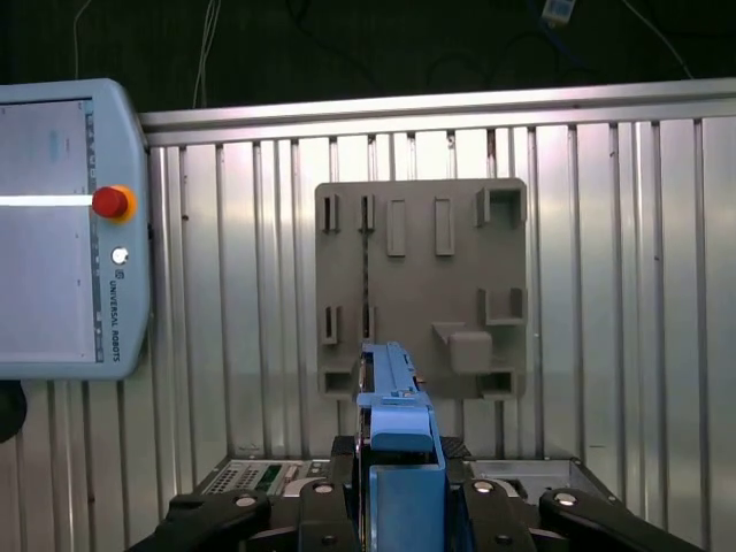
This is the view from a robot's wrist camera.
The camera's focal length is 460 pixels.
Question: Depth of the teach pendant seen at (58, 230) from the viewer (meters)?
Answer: About 0.449 meters

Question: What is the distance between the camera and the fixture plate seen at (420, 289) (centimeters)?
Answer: About 44.9 centimeters

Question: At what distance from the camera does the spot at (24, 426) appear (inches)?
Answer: About 19.6 inches

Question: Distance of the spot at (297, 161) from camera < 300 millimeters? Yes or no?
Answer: No

